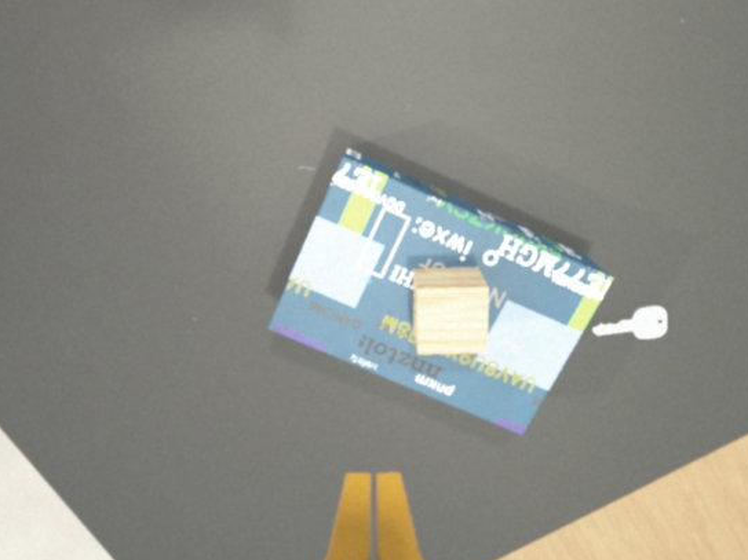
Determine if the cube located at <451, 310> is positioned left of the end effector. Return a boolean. false
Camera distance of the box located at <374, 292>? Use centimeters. 38.0 centimetres
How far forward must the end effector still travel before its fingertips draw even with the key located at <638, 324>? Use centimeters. 30.2 centimetres
